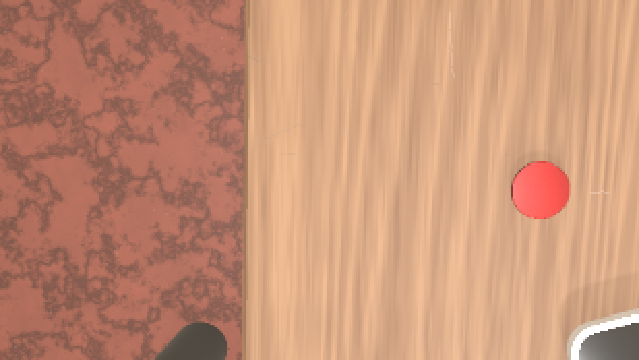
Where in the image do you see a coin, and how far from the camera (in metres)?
(540, 189), 0.211 metres

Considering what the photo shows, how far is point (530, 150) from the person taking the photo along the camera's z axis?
8.34 inches

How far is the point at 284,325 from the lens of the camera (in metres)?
0.221

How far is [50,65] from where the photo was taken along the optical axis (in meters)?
0.981

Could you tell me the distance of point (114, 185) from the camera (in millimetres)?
987
